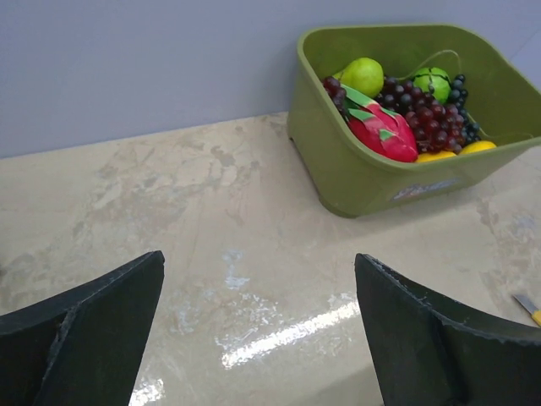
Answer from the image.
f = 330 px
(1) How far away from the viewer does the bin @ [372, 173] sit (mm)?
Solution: 405
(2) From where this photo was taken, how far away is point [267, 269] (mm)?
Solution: 461
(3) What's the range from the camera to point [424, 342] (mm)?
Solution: 80
